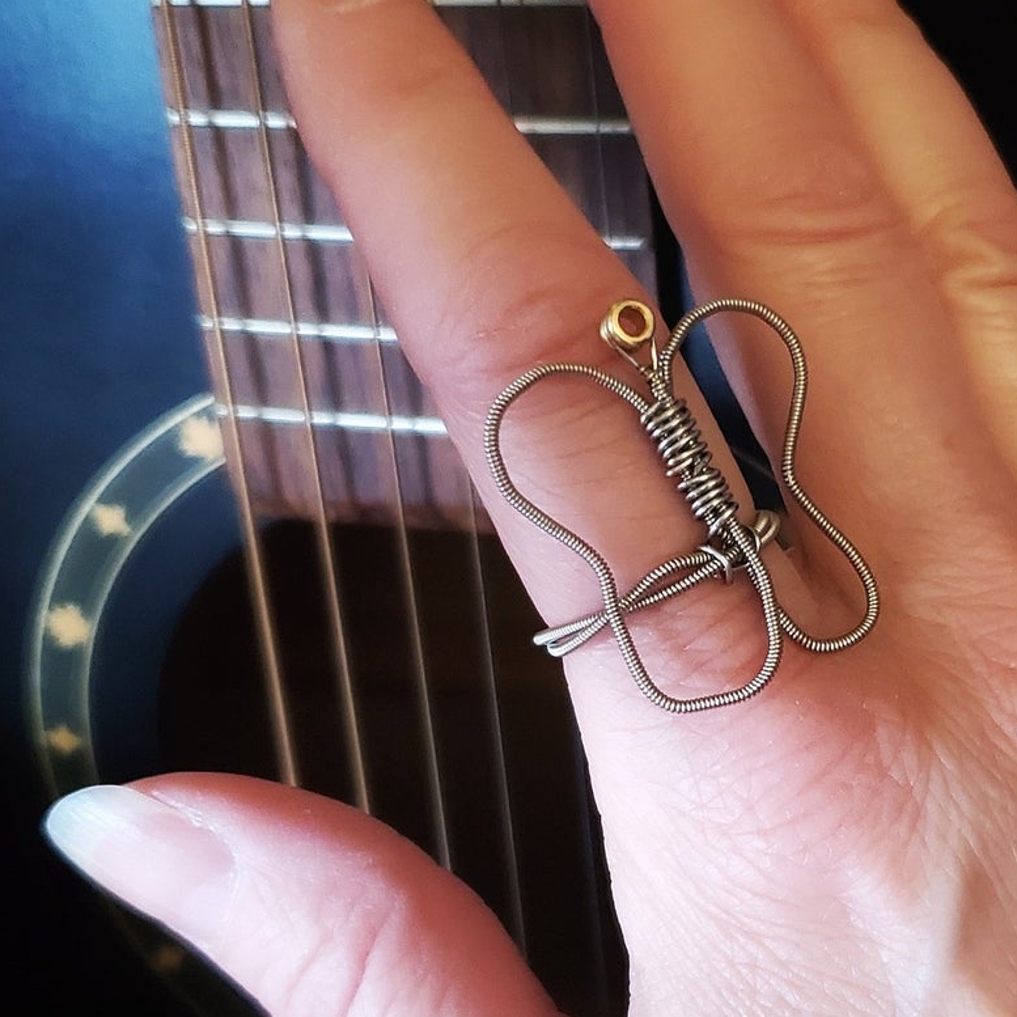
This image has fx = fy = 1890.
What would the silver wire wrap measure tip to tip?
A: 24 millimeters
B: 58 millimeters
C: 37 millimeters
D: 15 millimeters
C

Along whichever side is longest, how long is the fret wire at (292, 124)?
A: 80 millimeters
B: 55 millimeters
B

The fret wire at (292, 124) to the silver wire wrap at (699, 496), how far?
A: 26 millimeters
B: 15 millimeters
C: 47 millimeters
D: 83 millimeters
D

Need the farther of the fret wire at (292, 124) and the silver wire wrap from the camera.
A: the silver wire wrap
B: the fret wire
B

